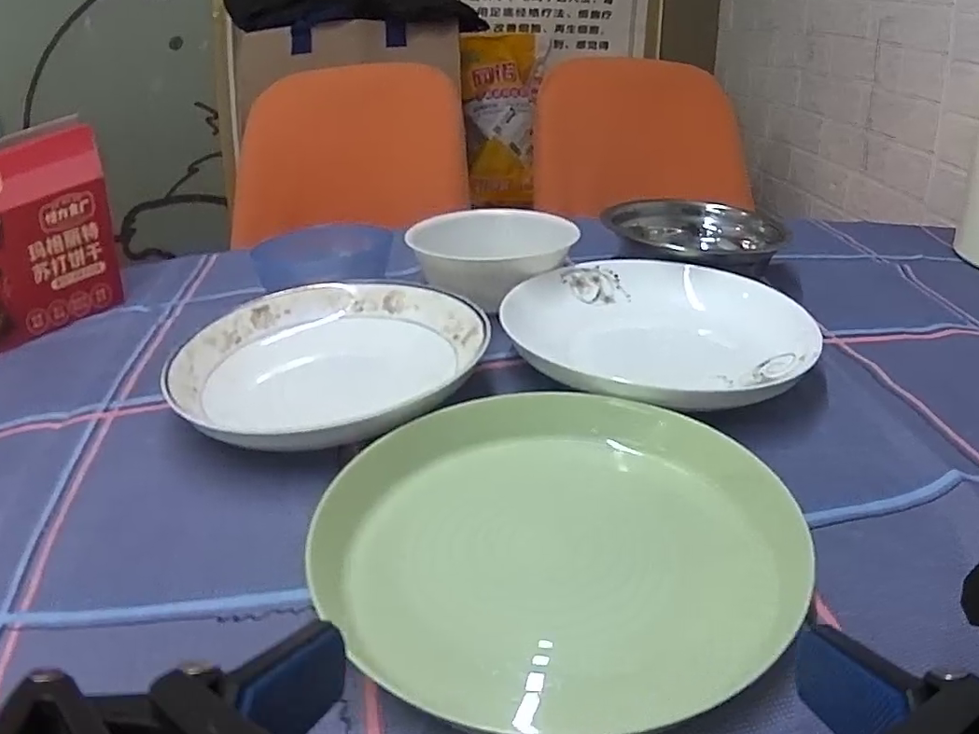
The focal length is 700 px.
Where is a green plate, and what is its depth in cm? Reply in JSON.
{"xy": [538, 566], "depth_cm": 25.0}
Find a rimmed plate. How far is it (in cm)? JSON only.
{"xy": [325, 364], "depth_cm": 36.5}
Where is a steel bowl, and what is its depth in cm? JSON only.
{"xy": [708, 234], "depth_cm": 51.7}
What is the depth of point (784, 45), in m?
1.08
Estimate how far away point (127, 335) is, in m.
0.41
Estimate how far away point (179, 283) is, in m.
0.48
